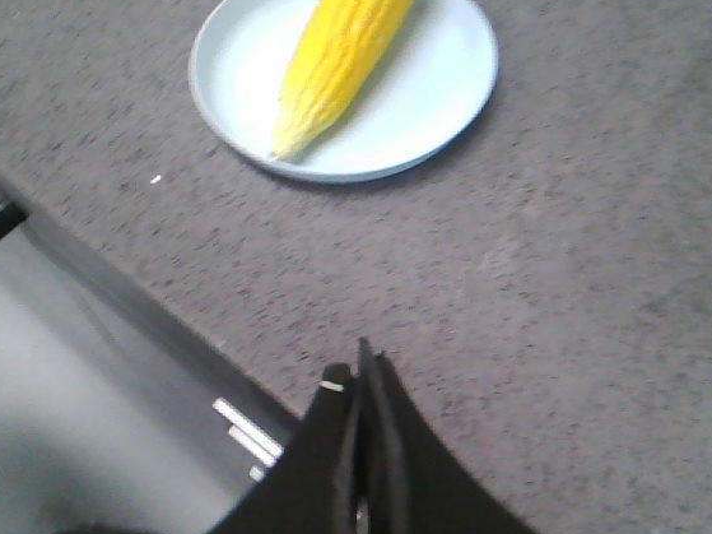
point (646, 152) distance from lens = 14.6 inches.
range to point (516, 529) = 2.6 inches.
lens-to-point (320, 407) distance = 3.8 inches.
farther from viewpoint point (273, 525) vs point (623, 399) = Point (623, 399).
estimated depth of point (138, 152) = 14.5 inches.
depth at point (620, 335) = 12.3 inches.
